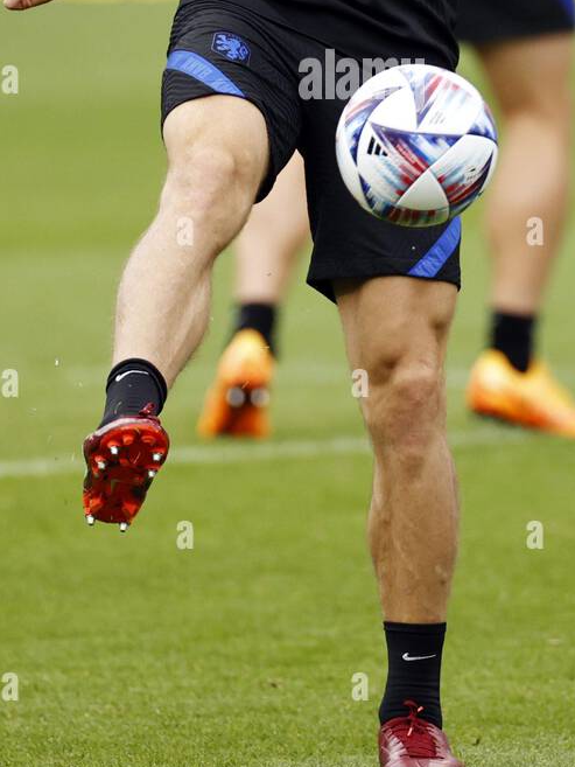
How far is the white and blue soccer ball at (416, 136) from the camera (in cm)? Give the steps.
Opposite edges: (416, 63), (416, 228)
True span: about 26.1 cm
Span in the image = 228 - 63 = 165 px
Focal length: about 2680 px
Distance = focal length * true span / span in the image = 2680 * 26.1 / 165 = 423.9 cm
